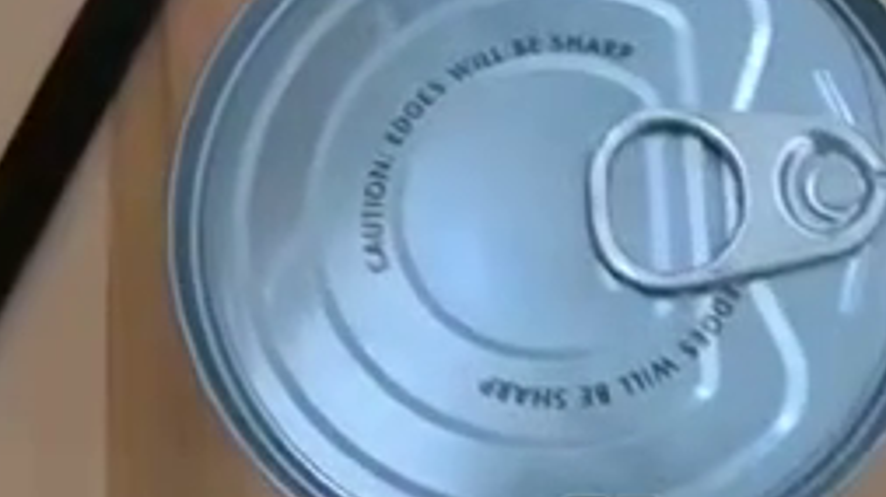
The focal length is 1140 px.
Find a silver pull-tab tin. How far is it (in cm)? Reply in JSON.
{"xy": [814, 180], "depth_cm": 13.4}
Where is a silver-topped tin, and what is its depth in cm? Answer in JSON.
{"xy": [565, 190], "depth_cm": 13.4}
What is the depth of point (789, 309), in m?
0.133
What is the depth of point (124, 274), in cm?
16.1
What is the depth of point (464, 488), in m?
0.131
